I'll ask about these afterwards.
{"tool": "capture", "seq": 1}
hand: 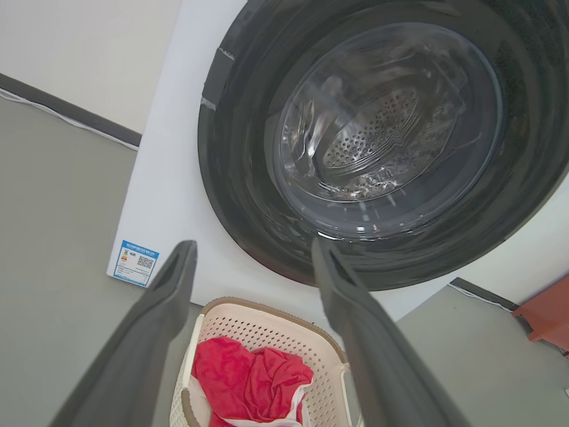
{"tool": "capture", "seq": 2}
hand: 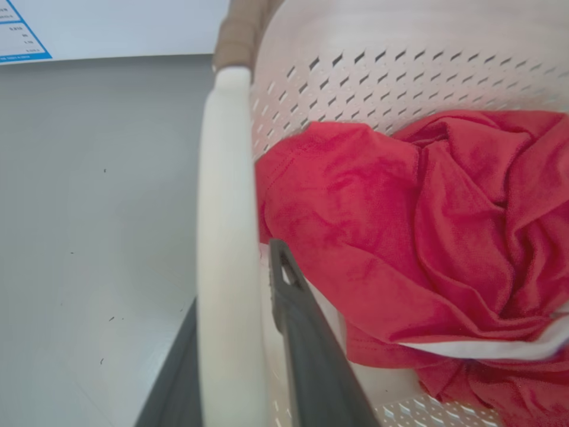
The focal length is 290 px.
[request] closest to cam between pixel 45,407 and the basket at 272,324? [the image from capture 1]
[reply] Pixel 45,407.
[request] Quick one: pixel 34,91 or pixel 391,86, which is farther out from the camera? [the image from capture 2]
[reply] Pixel 34,91.
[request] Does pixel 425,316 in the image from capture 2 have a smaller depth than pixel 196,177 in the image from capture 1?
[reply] Yes.
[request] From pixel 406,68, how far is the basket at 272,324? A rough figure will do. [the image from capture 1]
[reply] 473 millimeters.
